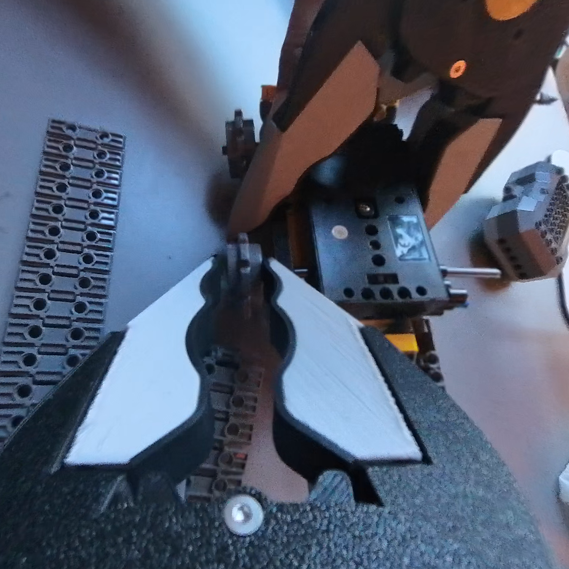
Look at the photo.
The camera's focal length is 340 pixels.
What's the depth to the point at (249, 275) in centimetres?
14.2
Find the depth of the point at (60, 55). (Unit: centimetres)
18.9
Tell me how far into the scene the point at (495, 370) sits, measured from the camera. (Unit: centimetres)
25.8
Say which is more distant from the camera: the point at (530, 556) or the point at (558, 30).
point at (558, 30)
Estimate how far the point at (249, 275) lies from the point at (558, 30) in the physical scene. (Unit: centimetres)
15.2
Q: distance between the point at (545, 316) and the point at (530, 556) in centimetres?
30.7
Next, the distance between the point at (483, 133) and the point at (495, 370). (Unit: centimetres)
16.6
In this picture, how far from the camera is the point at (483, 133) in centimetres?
17.4
